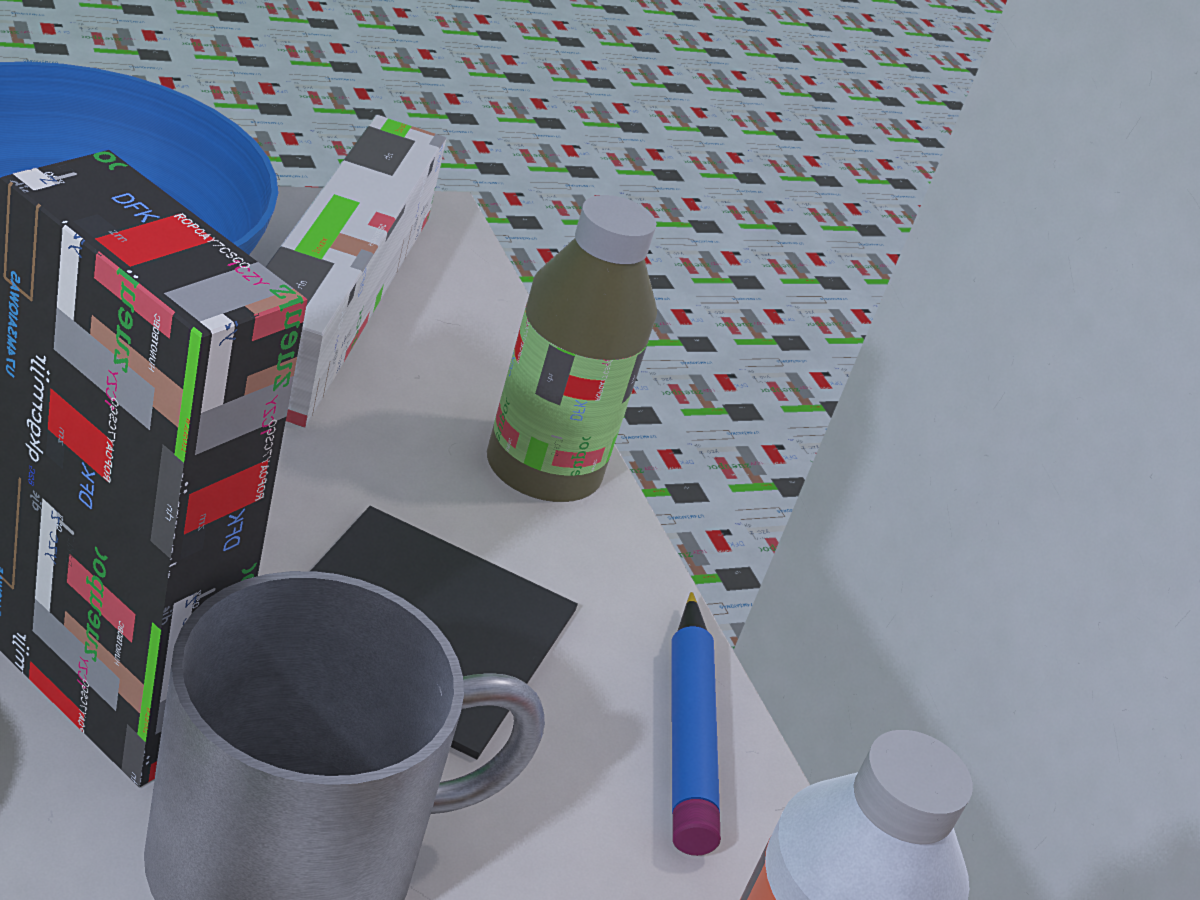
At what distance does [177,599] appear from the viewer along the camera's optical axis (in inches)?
19.78

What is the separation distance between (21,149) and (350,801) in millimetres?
449

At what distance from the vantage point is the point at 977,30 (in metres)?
3.628

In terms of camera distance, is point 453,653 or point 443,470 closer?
point 453,653

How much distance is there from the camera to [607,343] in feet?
2.200

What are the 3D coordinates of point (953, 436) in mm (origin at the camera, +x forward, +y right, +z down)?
(1035, 217, -8)

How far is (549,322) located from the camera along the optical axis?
2.204 ft

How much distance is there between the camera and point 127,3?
2.715 meters

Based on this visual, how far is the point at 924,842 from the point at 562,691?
0.652 ft

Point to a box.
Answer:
(355, 247)

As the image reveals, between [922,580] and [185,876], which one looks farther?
[922,580]

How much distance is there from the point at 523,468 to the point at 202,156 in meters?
0.230

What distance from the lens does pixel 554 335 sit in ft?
2.207

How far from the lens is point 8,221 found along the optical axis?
0.482m

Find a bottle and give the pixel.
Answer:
(577,356)

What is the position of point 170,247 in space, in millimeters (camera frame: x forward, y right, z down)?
(470, -120, -56)

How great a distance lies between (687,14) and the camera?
129.20 inches

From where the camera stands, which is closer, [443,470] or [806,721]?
[443,470]

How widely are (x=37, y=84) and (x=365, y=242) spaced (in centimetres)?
18.1
